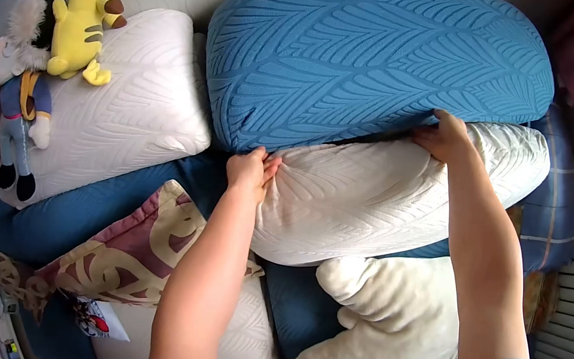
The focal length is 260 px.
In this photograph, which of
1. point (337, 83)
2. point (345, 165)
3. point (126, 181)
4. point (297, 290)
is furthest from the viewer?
point (297, 290)

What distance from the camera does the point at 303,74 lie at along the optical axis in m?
0.359

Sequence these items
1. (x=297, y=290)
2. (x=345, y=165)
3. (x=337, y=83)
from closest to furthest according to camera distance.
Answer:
(x=337, y=83), (x=345, y=165), (x=297, y=290)

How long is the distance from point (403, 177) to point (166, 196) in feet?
1.280

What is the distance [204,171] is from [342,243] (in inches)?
11.92

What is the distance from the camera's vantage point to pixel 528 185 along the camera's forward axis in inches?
16.02

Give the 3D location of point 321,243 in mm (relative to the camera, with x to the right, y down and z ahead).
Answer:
(60, 115, 452)

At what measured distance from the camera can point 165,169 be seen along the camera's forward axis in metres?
0.505

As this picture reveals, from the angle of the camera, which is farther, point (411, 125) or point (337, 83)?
point (411, 125)

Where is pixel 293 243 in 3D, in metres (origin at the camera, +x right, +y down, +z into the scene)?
(0.011, 0.114, 0.452)

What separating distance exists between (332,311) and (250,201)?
1.521 feet

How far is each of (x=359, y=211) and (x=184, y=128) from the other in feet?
1.060

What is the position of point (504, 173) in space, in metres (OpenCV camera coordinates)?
(0.444, -0.017, 0.394)

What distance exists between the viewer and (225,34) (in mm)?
360

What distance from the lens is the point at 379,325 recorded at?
0.550 metres

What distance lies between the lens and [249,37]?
34.2cm

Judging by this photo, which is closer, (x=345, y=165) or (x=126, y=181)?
(x=345, y=165)

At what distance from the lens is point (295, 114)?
40.7 centimetres

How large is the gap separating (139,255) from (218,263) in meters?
0.224

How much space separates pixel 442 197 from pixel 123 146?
1.913 ft

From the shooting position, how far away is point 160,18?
0.372 m

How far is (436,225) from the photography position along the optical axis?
446 millimetres

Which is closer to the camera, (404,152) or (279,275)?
(404,152)
